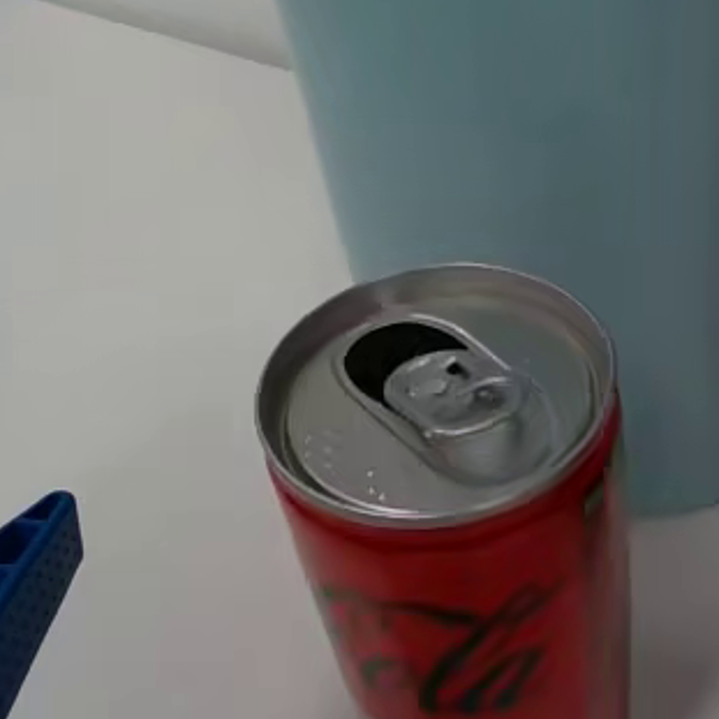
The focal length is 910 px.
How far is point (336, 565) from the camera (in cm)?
12.0
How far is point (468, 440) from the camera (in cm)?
12.0
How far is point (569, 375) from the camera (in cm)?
12.6
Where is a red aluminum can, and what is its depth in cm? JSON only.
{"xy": [451, 569], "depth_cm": 11.4}
